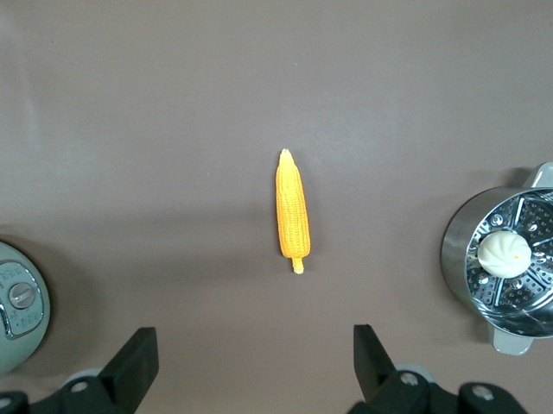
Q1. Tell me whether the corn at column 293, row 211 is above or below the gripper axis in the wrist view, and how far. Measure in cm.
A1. Up 1.1 cm

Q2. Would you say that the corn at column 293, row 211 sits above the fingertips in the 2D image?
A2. Yes

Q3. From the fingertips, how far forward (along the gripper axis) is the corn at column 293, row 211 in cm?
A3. 37.8 cm

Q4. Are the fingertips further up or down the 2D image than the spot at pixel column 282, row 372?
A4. Up

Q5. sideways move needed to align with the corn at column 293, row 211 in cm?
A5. Right 3.8 cm

